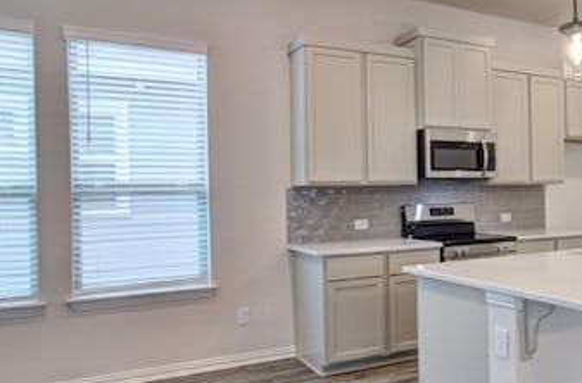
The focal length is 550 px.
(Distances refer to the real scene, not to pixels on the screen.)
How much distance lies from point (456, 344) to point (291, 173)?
212 centimetres

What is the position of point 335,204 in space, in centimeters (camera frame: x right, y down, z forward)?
(36, 10, 431)

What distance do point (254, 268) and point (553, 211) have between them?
3.02m

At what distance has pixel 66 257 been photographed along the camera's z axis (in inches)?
146

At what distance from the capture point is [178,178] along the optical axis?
393 cm

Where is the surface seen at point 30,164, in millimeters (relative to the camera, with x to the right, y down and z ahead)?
(-1517, -159, 3627)

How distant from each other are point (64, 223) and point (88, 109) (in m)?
0.72

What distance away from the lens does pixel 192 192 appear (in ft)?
13.0

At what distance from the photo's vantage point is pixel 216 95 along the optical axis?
159 inches

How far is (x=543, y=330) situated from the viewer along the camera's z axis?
1994 millimetres

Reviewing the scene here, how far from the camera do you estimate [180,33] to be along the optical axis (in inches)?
156

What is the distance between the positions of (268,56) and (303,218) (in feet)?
4.02

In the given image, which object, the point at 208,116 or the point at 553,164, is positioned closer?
the point at 208,116

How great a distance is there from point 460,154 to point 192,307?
231 cm

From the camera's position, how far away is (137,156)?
3.85m

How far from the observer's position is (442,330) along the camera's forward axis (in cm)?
247

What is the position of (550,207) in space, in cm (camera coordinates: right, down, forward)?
(254, 16, 509)

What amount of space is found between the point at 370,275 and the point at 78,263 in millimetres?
1844

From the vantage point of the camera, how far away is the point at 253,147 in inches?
162

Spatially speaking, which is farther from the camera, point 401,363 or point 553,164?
point 553,164
